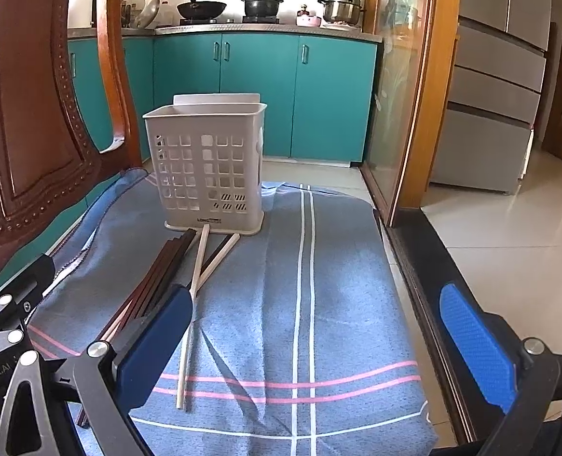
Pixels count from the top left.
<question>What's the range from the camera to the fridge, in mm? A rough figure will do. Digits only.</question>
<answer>1015</answer>
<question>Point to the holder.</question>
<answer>(208, 167)</answer>
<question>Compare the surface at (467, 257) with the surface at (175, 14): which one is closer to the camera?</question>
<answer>surface at (467, 257)</answer>
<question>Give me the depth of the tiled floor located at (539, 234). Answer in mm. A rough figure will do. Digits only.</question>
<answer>1105</answer>
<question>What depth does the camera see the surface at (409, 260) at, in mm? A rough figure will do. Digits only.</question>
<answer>968</answer>
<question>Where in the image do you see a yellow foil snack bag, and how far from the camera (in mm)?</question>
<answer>no yellow foil snack bag in this image</answer>
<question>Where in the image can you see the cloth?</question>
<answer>(346, 273)</answer>
